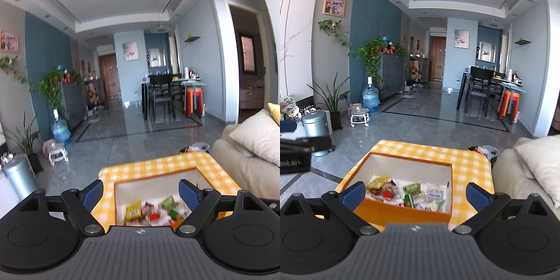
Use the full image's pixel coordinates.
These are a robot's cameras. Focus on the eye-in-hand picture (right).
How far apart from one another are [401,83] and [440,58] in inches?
98.50

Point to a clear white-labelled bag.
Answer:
(436, 193)

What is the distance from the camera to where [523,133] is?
6.979 feet

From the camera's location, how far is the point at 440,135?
1905 millimetres

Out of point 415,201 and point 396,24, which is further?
point 396,24

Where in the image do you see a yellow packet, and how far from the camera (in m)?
[377, 182], 0.515 m

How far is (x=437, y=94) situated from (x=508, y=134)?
2.276 meters

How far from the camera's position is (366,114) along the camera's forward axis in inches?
80.75

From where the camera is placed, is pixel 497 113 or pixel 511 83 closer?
pixel 511 83

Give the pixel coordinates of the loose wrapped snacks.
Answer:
(408, 191)

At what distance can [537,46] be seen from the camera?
66.29 inches

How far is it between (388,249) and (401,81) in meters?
3.789

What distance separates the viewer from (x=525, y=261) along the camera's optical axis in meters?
0.032

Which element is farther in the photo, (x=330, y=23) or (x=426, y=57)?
(x=426, y=57)

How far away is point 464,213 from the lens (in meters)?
0.459

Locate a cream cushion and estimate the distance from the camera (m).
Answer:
[545, 168], 0.543 m

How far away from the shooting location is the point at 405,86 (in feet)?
13.001

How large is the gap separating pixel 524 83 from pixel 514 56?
996 mm

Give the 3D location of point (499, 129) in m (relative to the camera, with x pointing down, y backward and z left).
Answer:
(-0.164, -2.231, -1.202)

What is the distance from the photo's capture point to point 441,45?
491.2cm

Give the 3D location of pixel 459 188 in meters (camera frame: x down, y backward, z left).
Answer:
(0.178, -0.561, -0.145)
